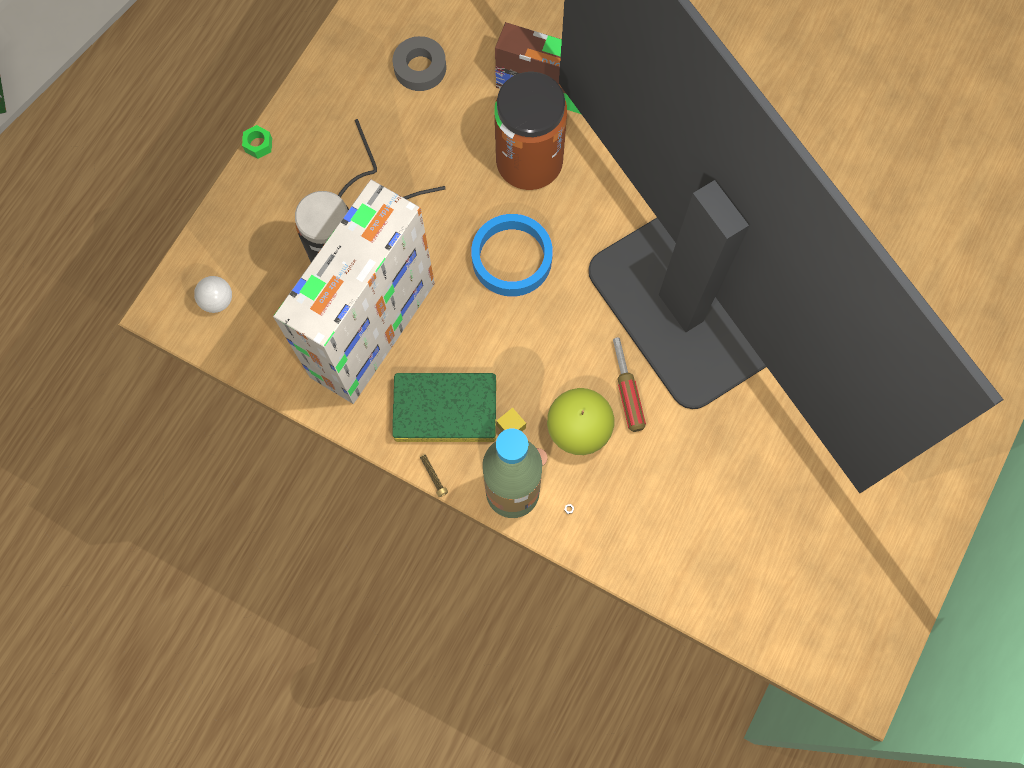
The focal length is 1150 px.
Tell me: point (18, 152) or the bolt at (434, 477), which is nearer the camera?
Answer:
Closer: the bolt at (434, 477)
Which of point (751, 58) and point (466, 581) is at the greater distance from the camera?
Answer:
That would be point (466, 581).
If you measured from the camera, would point (546, 53) or point (838, 389) be closer?
Answer:
Point (838, 389) is closer to the camera.
Is point (525, 170) at a shallower depth than point (143, 266)? Yes or no?
Answer:
yes
Is the sponge at (444, 407) nearer than 0.86 m to the camera or not? Yes or no?
Answer:
no
Find the distance between the sponge at (444, 407) and point (466, 581).
Answer:
About 0.78 m, straight-line.
